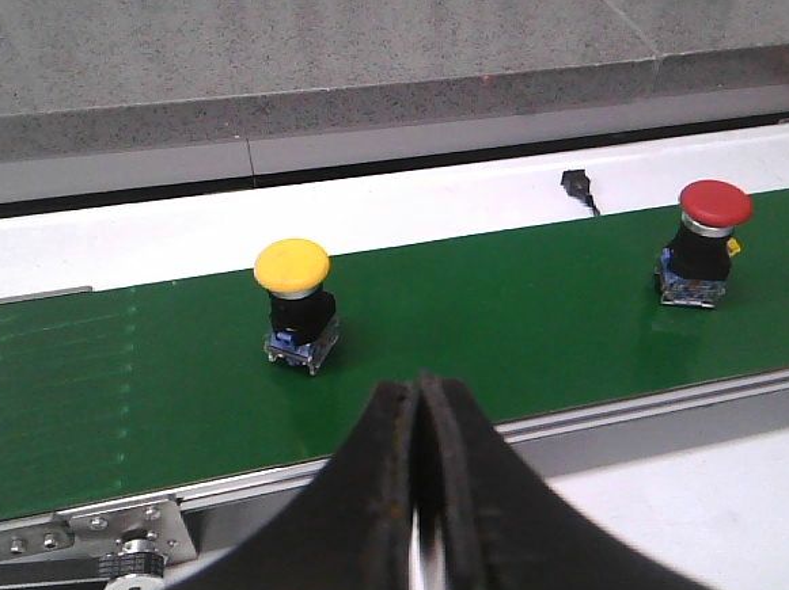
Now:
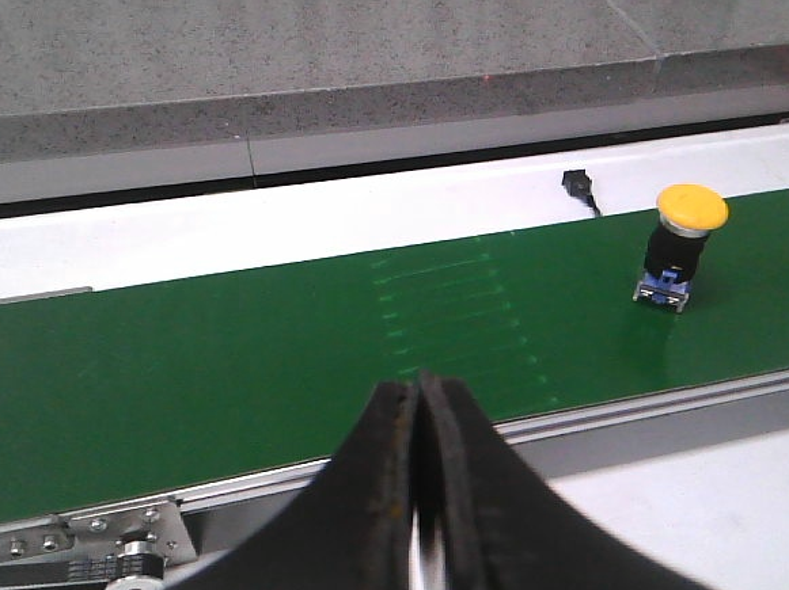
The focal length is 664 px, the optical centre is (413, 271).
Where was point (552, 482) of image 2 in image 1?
[551, 481]
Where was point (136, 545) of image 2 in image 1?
[136, 544]
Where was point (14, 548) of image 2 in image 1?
[14, 546]
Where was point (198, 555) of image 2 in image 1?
[198, 554]
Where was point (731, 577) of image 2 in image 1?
[730, 575]
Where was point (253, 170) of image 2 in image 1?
[252, 170]
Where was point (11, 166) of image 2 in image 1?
[11, 165]
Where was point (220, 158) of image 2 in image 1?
[220, 157]
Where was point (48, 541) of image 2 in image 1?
[48, 540]
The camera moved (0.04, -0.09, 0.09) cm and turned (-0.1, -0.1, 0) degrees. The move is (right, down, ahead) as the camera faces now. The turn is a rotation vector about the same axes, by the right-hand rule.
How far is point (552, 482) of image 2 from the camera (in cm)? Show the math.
Match in image 1: (551, 481)
Lens distortion: small
With the camera's turn undone = (551, 481) rotated by (0.1, 0.1, 0) degrees = (552, 480)
Disparity in y = 480 − 482 = -2 px, too small to triangulate
Estimated depth ≈ 40.9 cm
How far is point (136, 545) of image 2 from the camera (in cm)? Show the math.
Match in image 1: (136, 544)
Lens distortion: small
With the camera's turn undone = (136, 544) rotated by (0.1, 0.1, 0) degrees = (138, 542)
Disparity in y = 542 − 545 = -3 px, too small to triangulate
Estimated depth ≈ 33.5 cm
